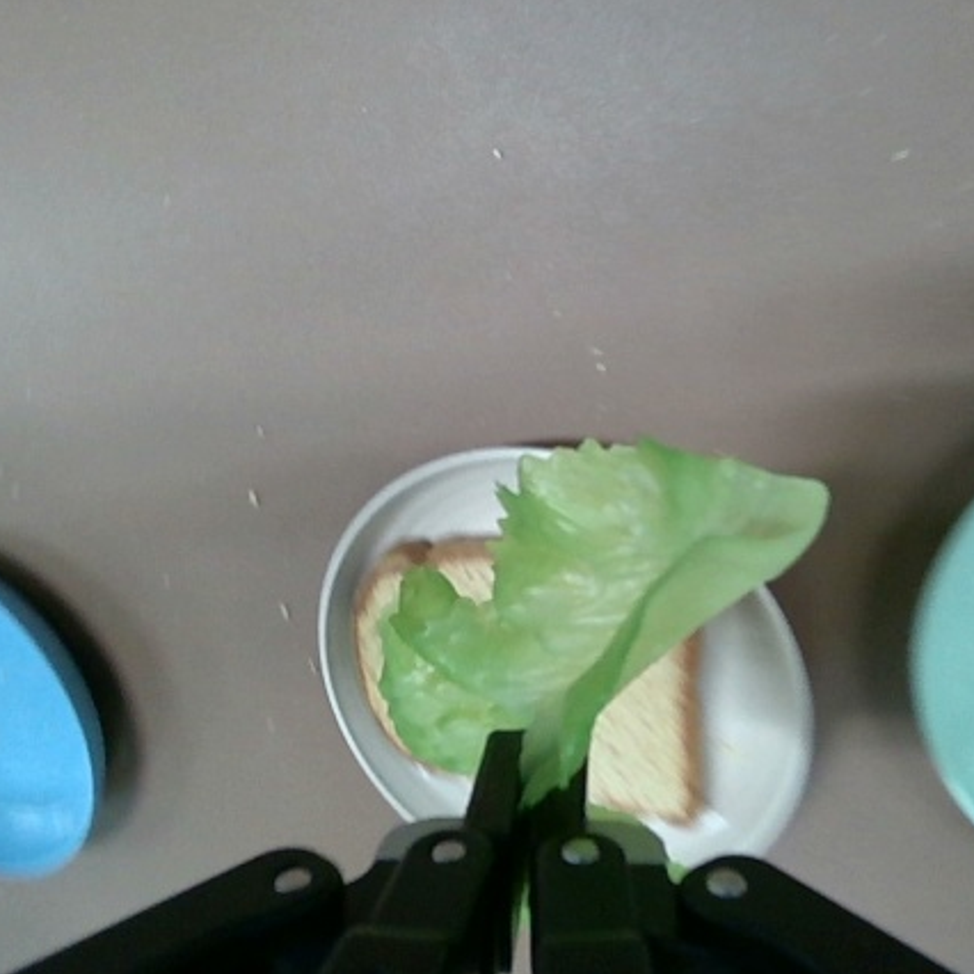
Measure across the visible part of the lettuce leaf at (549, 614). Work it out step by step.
Actual size ~ 7.2 cm
Endpoints: (412, 750), (711, 457)
Apparent size = sqrt((711 - 412)**2 + (750 - 457)**2) = 419 px
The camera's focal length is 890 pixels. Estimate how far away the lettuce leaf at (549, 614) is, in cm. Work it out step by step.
Distance = focal length * actual size / apparent size = 890 * 7.2 / 419 = 15.3 cm
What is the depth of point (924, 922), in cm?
35.0
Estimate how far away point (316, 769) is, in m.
0.425
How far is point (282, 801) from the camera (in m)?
0.439
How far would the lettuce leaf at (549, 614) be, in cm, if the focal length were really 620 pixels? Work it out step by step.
Distance = focal length * actual size / apparent size = 620 * 7.2 / 419 = 10.7 cm
